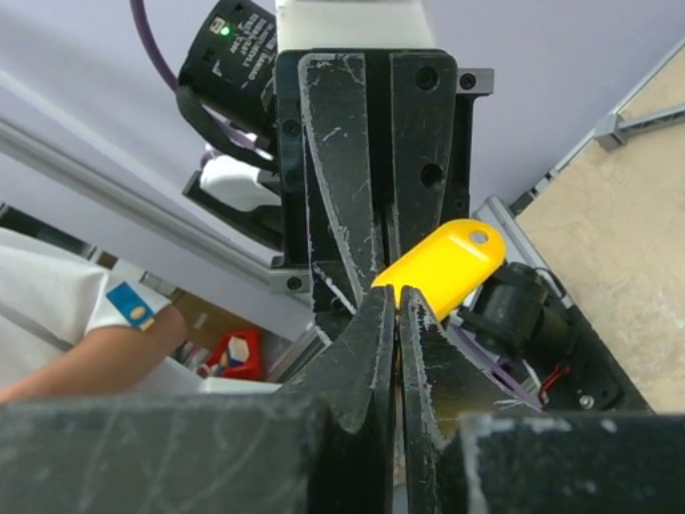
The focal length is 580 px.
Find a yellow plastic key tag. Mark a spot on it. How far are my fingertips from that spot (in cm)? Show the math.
Where the fingertips would meet: pixel (396, 331), depth: about 14.8 cm
Yellow plastic key tag: pixel (453, 260), depth: about 15.6 cm
Ahead = object depth - fingertip depth = 15.6 - 14.8 = 0.8 cm
Right of the fingertips: about 1.5 cm
Down from the fingertips: about -1.8 cm
Total distance = sqrt(ahead^2 + right^2 + down^2) = sqrt(0.8^2 + 1.5^2 + (-1.8)^2) = 2.5 cm
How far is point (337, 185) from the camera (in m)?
0.183
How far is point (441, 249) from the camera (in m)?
0.158
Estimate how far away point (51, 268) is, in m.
0.742
